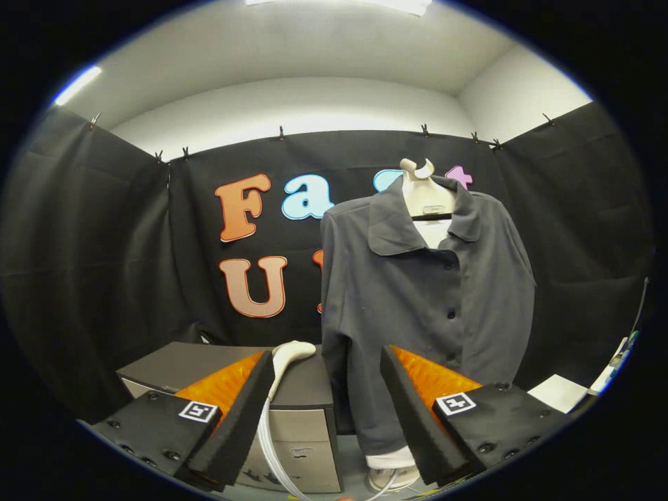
<question>At which pixel can you see a grey shirt, and how far away, in centimeters? Don't guess: give 'unknown' if it isn't shown.</question>
<answer>x=424, y=298, 36.3cm</answer>
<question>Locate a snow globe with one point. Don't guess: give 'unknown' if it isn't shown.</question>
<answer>unknown</answer>
